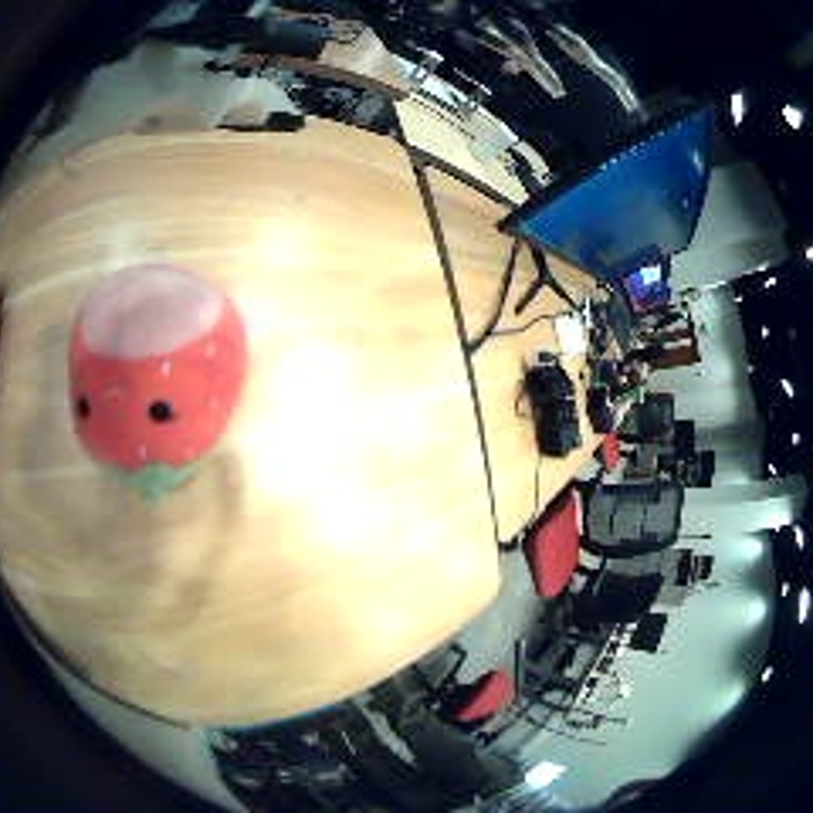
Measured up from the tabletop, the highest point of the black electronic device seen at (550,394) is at 1.5 cm.
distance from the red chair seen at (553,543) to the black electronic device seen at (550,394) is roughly 92.1 cm
